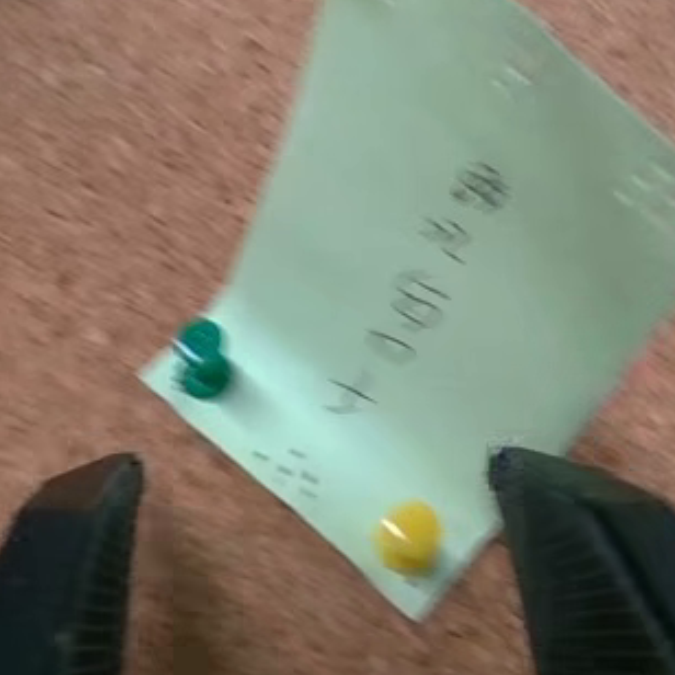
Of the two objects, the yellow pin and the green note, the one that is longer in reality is the green note.
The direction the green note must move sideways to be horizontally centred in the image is left.
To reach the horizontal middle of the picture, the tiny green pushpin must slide right.
